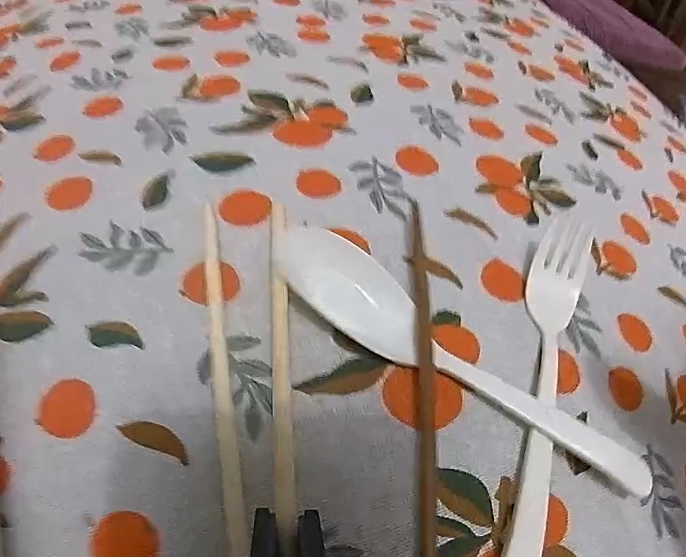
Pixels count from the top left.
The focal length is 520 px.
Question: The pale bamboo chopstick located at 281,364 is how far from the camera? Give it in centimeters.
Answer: 16.6

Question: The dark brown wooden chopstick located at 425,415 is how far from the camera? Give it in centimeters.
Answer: 16.2

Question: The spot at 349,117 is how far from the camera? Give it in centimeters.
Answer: 25.8

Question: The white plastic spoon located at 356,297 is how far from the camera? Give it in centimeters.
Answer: 17.7

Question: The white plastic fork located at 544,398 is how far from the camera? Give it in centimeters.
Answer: 17.2

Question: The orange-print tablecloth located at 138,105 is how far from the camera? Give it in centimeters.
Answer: 24.6

